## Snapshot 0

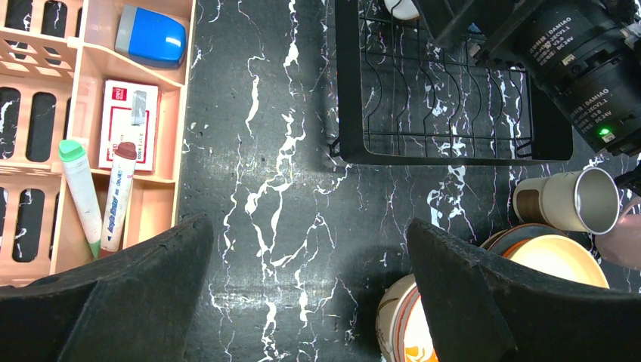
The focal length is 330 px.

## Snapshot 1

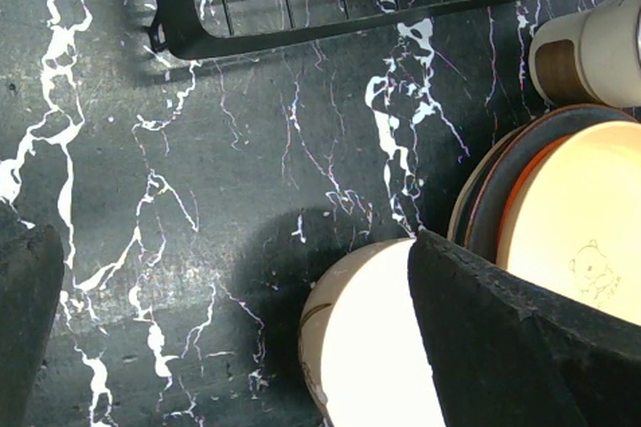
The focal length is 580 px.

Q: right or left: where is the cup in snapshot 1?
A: right
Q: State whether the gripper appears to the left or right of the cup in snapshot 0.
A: left
